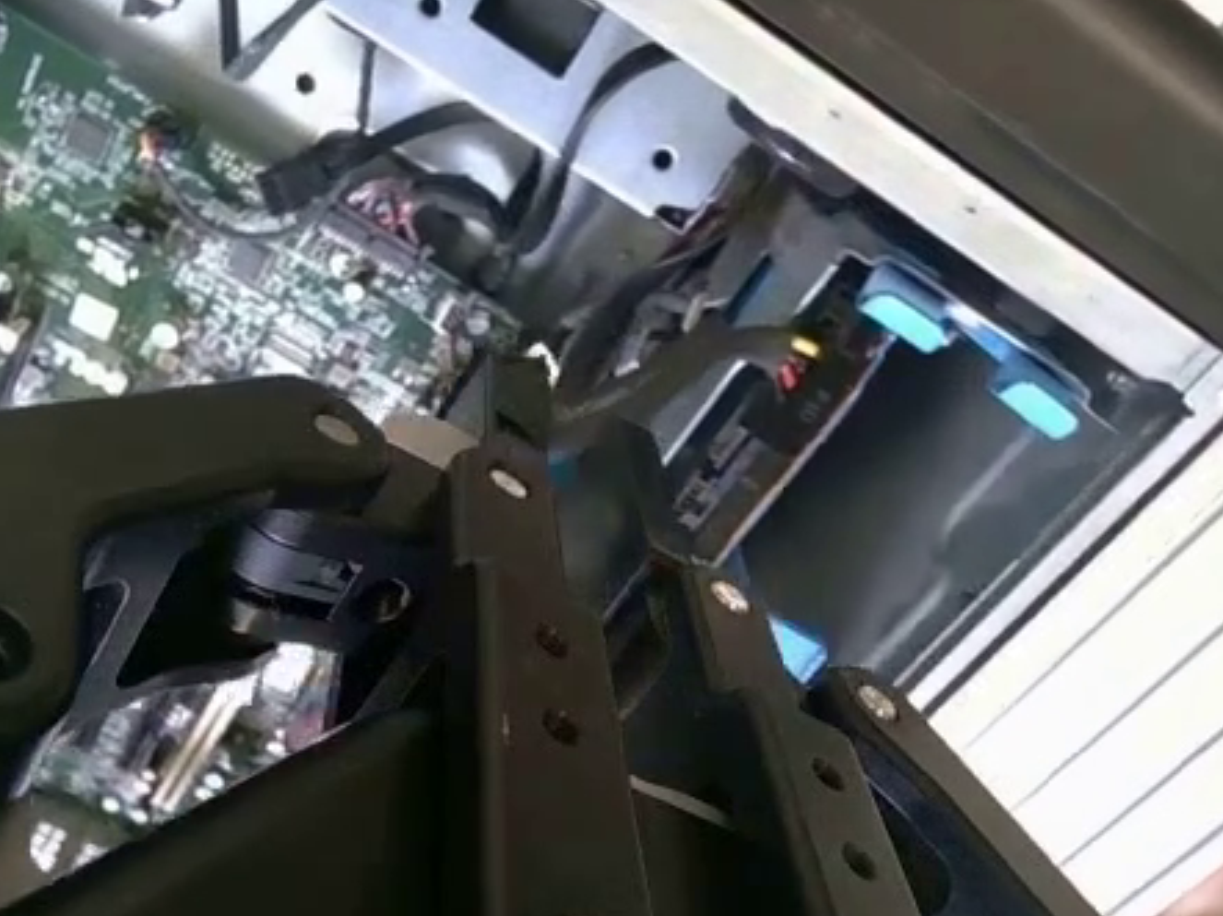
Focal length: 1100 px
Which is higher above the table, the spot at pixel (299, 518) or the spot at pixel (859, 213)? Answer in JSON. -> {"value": "spot at pixel (299, 518)"}
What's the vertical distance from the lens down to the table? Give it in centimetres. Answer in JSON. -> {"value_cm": 34.1}
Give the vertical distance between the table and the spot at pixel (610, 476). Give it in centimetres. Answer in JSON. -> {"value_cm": 21.2}
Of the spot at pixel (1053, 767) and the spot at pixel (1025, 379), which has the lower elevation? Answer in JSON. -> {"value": "spot at pixel (1053, 767)"}
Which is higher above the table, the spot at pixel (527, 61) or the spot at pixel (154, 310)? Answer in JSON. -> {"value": "spot at pixel (527, 61)"}
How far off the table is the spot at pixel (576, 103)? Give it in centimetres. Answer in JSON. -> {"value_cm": 8.7}
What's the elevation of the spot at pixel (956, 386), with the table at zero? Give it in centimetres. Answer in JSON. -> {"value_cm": 8.1}
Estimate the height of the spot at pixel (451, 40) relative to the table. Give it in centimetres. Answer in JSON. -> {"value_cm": 8.5}
